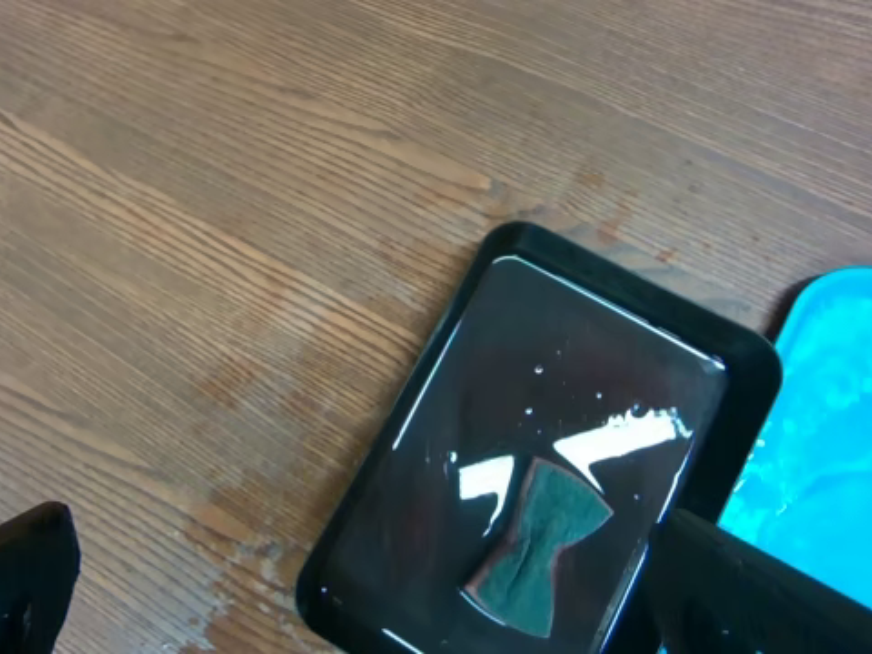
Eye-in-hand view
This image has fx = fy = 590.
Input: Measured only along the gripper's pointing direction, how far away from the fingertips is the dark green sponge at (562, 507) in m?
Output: 0.206 m in the pointing direction.
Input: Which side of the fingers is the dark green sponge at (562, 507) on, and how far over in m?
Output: 0.122 m right, roughly.
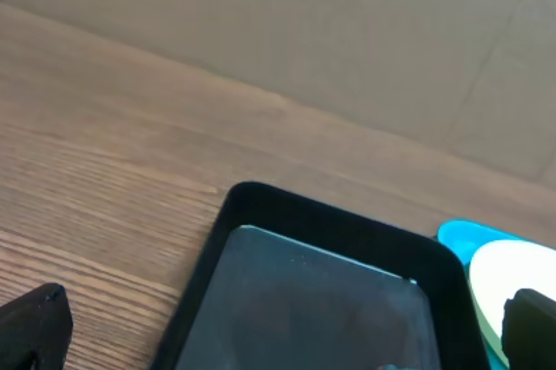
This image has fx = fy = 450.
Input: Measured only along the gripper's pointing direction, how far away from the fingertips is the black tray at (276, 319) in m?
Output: 0.150 m in the pointing direction.
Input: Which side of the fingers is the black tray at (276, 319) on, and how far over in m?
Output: 0.008 m left, roughly.
